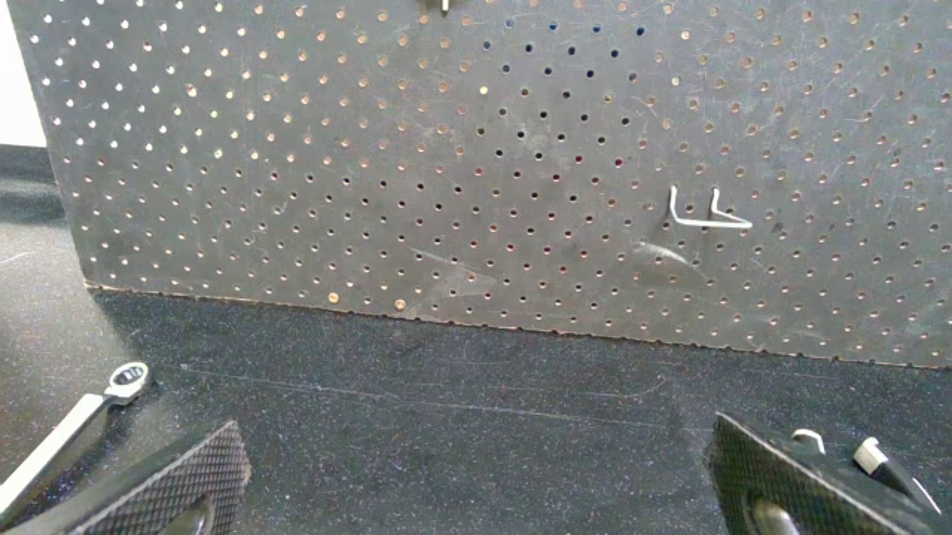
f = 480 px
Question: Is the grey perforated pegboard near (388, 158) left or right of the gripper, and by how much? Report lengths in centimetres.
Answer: left 6.9

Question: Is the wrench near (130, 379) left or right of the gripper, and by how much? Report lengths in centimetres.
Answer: left 22.9

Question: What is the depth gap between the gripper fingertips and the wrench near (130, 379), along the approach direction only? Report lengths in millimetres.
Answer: 161

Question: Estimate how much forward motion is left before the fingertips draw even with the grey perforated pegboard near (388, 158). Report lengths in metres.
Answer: 0.252

